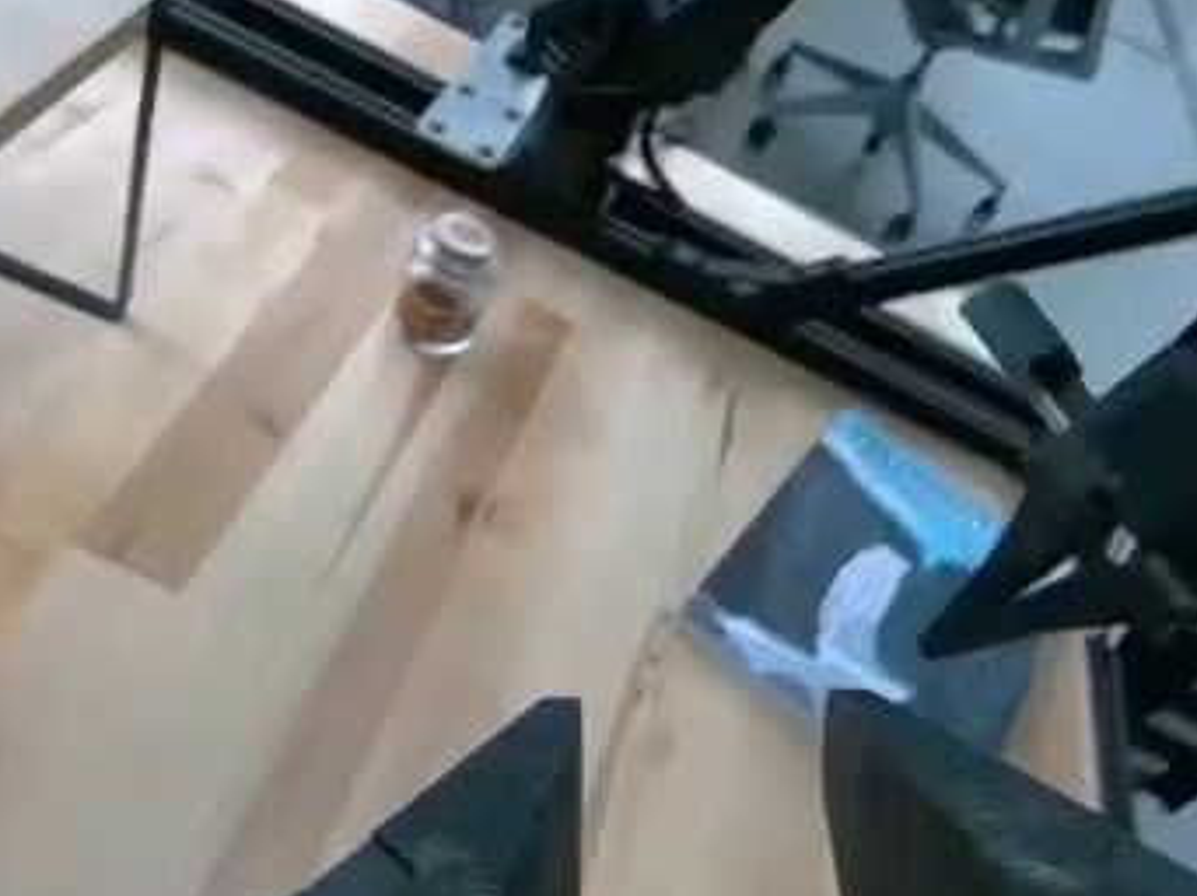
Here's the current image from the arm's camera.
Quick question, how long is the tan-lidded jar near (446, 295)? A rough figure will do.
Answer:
about 3 inches
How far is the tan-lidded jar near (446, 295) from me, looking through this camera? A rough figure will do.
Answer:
about 21 inches
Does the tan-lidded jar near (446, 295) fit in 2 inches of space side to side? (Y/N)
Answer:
Y
